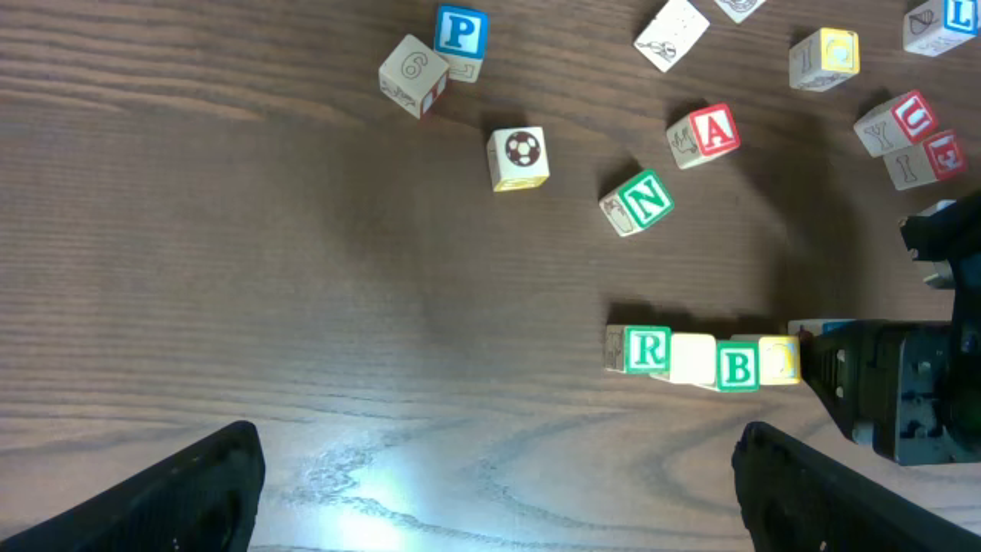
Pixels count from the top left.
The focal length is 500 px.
How far should the jaws open to grab the pale block at (515, 146)? Approx. 3.4 cm.
